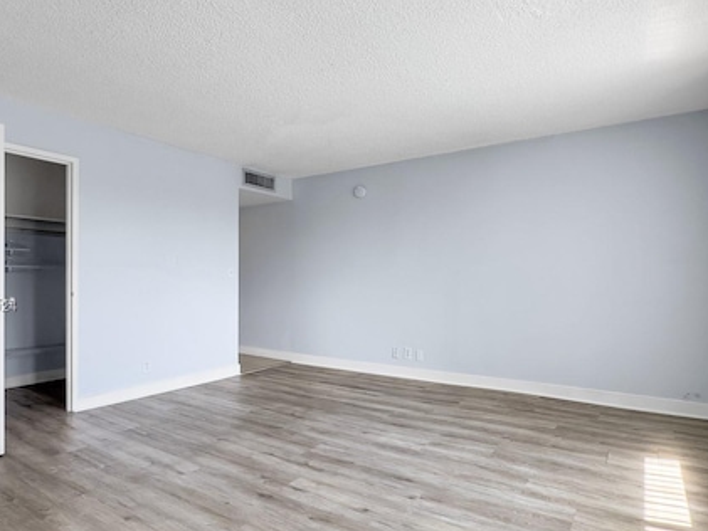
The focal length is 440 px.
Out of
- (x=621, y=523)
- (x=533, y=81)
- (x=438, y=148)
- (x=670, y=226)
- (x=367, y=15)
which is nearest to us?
(x=621, y=523)

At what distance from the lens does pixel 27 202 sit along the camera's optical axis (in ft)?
16.4

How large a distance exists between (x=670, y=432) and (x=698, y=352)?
35.6 inches

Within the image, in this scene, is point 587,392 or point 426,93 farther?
point 587,392

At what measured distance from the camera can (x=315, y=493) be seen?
2.35 meters

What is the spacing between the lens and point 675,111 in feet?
13.4

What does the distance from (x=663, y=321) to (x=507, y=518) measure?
9.65 feet

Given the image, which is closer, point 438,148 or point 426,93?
point 426,93

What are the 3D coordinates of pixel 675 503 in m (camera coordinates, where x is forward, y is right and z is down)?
(2.30, 1.73, 1.29)

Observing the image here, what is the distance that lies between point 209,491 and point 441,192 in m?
4.15

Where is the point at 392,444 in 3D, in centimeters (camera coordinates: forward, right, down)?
(316, 28, 135)

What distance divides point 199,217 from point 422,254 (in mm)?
2726

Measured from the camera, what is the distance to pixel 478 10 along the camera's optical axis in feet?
8.43

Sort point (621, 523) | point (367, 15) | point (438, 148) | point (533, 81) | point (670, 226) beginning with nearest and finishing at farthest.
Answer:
point (621, 523) → point (367, 15) → point (533, 81) → point (670, 226) → point (438, 148)

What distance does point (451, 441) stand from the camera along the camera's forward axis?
3.25 meters

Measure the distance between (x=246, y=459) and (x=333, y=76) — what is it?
9.15 ft

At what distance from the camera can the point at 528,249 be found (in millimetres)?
4778

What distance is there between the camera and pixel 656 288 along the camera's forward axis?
414 cm

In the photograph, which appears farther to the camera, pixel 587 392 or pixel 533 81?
pixel 587 392

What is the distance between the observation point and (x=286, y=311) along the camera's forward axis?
6.67 meters

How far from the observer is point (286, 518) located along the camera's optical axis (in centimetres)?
208

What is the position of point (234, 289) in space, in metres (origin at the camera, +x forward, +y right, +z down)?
(5.63, -1.56, 0.34)

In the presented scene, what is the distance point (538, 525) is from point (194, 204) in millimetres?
4574
